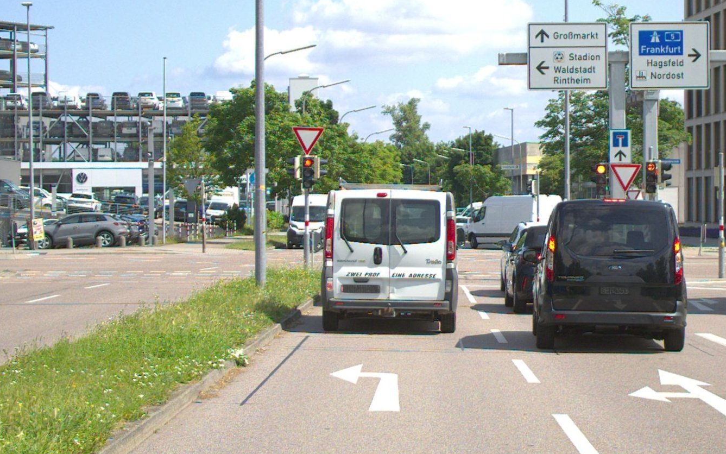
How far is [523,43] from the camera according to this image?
4851 centimetres

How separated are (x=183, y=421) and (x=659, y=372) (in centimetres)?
752

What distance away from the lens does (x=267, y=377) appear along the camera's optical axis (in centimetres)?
1809

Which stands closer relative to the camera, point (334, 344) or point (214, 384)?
point (214, 384)

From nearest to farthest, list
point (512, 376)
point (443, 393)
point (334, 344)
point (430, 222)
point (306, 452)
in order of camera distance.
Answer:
point (306, 452), point (443, 393), point (512, 376), point (334, 344), point (430, 222)

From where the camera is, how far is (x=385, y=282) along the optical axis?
2501 centimetres

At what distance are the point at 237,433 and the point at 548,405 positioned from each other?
336cm

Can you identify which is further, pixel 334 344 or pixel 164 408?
pixel 334 344

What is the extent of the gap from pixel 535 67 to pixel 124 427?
3751 cm

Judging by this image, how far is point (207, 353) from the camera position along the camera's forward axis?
17265 millimetres

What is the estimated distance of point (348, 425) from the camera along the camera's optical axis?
45.5 feet

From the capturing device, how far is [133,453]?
1144cm

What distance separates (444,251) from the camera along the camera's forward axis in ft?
82.1

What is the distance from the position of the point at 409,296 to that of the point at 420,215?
3.62ft

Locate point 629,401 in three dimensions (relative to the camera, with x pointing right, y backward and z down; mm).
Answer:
(2330, -16202, 1516)

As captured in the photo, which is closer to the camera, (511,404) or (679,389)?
(511,404)

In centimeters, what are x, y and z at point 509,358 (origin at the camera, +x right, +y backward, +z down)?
(166, -2109, 148)

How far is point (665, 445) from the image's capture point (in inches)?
509

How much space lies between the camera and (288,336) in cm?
2343

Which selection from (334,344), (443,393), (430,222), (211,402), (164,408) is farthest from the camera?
(430,222)

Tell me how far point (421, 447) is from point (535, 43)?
36613 mm

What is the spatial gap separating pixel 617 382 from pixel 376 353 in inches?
166

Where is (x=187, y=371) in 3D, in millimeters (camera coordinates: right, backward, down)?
(-1485, -15764, 1217)
